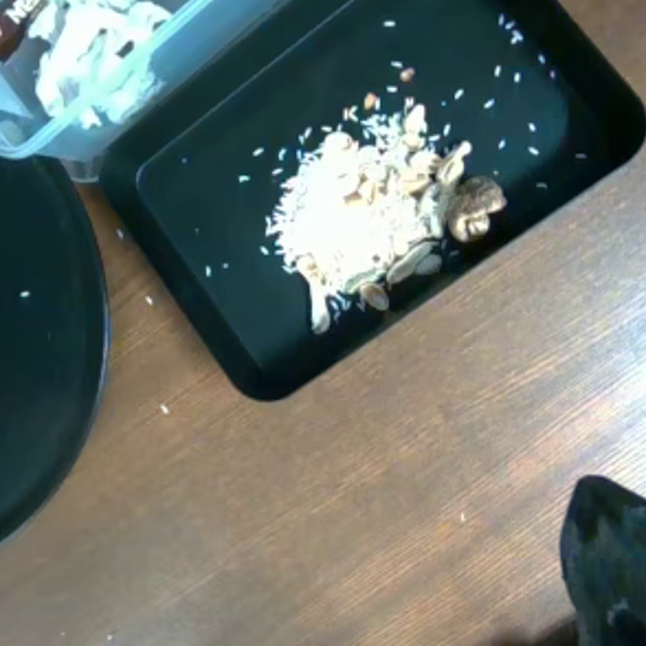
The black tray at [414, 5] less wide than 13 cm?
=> No.
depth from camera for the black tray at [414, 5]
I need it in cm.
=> About 43.5 cm.
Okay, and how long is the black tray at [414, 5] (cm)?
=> About 27.6 cm.
